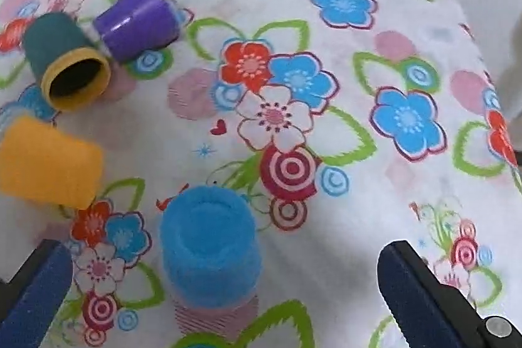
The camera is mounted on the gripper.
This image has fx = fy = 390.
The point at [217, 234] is 78 mm above the table.
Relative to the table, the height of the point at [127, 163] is 0 mm.
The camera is 281 mm above the table.
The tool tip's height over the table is 153 mm.
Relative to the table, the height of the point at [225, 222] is 79 mm.
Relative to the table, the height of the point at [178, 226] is 78 mm.
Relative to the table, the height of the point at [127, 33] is 42 mm.
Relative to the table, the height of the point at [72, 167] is 50 mm.
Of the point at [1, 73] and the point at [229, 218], the point at [229, 218] is higher.
